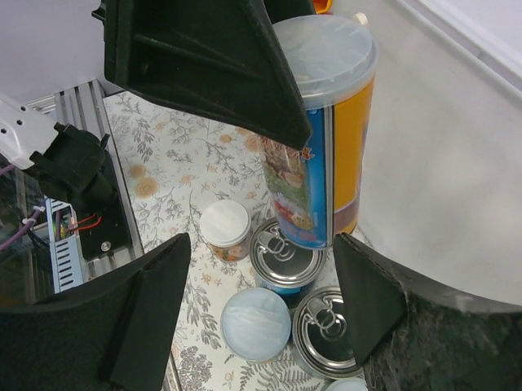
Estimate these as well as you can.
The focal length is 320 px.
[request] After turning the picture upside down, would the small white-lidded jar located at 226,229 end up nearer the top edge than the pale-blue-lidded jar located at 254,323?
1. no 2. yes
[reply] 1
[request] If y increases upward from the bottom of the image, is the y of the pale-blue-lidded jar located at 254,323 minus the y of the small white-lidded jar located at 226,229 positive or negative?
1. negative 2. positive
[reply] 1
